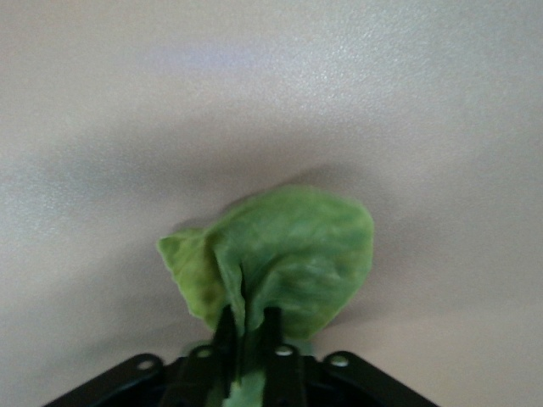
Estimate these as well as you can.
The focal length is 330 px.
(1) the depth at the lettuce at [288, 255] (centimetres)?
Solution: 13.4 cm
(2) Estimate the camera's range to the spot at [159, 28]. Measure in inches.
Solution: 5.0 in
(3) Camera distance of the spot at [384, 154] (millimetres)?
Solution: 138 mm
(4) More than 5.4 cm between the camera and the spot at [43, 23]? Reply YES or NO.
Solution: YES
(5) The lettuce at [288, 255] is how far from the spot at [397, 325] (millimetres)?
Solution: 70 mm
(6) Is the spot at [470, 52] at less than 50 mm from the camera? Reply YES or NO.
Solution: NO
